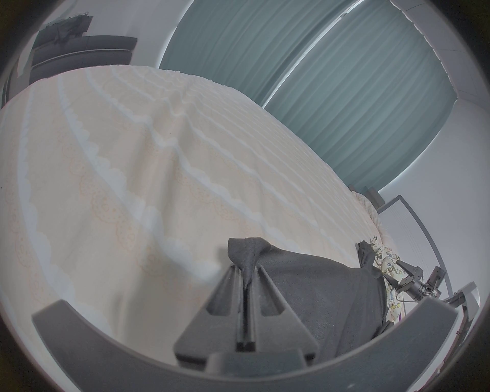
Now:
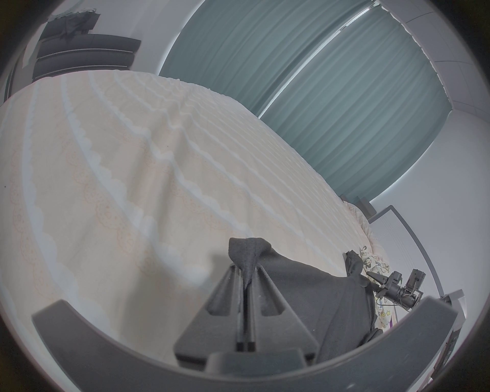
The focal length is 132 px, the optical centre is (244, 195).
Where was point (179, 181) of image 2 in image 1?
[184, 168]
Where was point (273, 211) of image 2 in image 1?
[286, 199]
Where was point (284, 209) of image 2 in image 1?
[297, 198]
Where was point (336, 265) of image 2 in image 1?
[350, 256]
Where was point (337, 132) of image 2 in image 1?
[343, 120]
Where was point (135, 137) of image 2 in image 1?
[135, 125]
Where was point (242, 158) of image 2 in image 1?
[250, 145]
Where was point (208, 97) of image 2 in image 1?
[210, 88]
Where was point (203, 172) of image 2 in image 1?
[210, 159]
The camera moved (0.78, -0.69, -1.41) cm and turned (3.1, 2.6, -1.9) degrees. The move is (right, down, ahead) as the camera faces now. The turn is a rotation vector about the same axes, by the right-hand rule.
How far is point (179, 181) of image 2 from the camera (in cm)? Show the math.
In image 1: (184, 168)
Lens distortion: small
Corrected for the turn = (184, 168) rotated by (-3.1, -2.6, 1.9) degrees = (178, 173)
Disparity in y = 173 − 181 = -8 px, too small to triangulate
Depth by eye ≈ 14.4 cm
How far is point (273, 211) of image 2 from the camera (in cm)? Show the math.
In image 1: (286, 199)
Lens distortion: small
Corrected for the turn = (286, 199) rotated by (-3.1, -2.6, 1.9) degrees = (279, 207)
Disparity in x = 279 − 273 = 6 px, too small to triangulate
Depth by eye ≈ 23.0 cm
